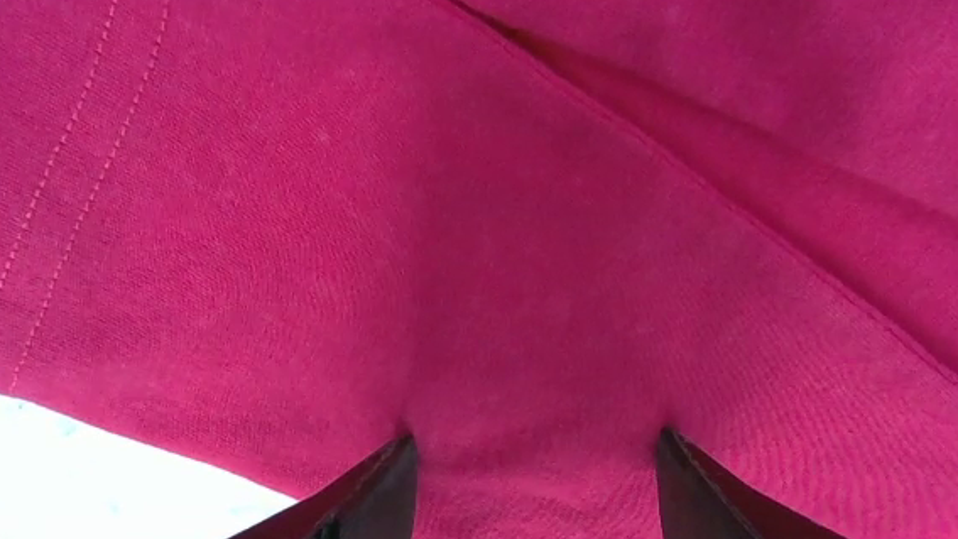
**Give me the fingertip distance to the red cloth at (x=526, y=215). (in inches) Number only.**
2.1

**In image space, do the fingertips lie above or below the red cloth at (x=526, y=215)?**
below

